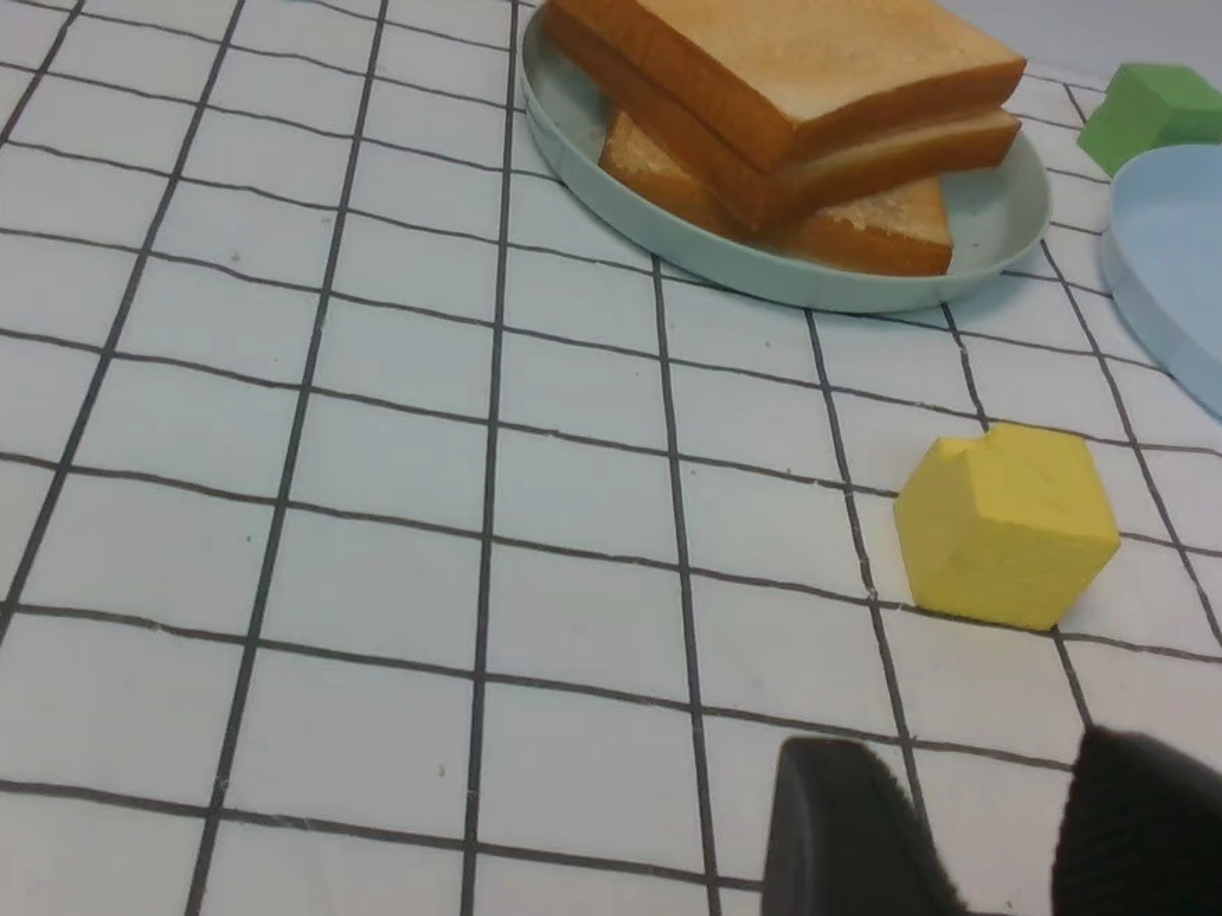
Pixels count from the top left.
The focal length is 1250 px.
(1) How do the toast at pixel x=800, y=84 and the yellow cube at pixel x=1007, y=526 compare, which is closer to the camera?
Solution: yellow cube
(2) If I drew a straight line from the toast at pixel x=800, y=84 to the yellow cube at pixel x=1007, y=526, how long would it be in cm? Number only.
Solution: 15.0
(3) Measured side to side, is the yellow cube at pixel x=1007, y=526 larger than 2.2 cm?
Solution: Yes
